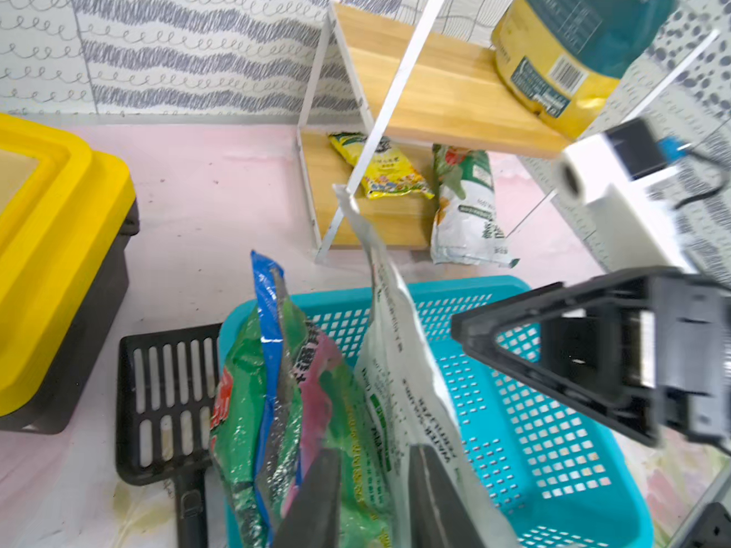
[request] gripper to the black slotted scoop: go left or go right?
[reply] left
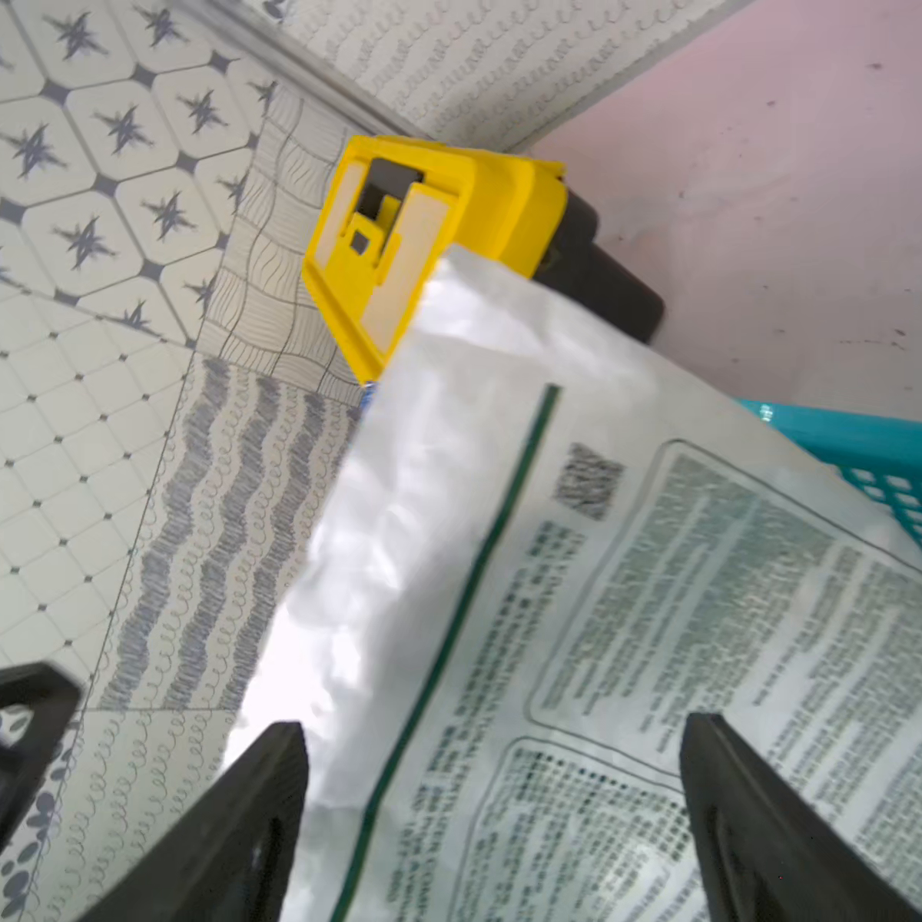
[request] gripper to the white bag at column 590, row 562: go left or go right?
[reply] right
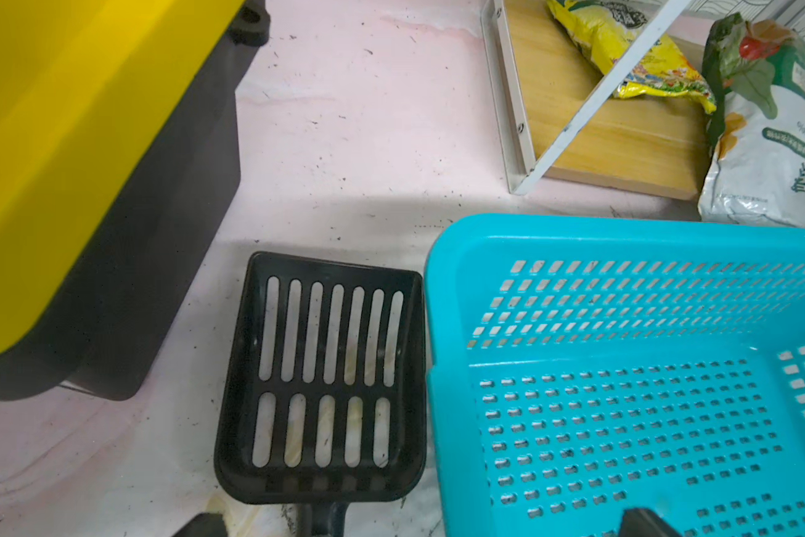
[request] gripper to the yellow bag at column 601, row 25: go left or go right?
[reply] right
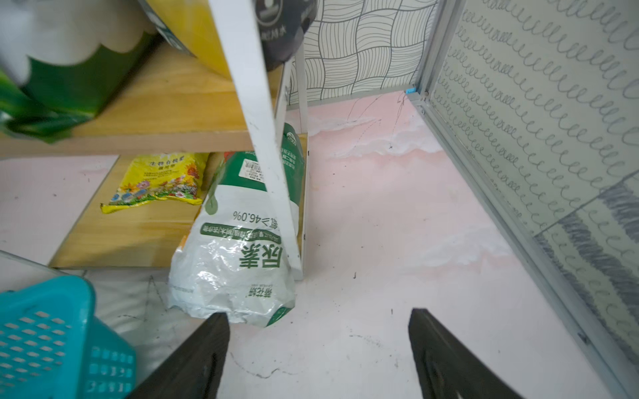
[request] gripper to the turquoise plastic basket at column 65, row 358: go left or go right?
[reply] left
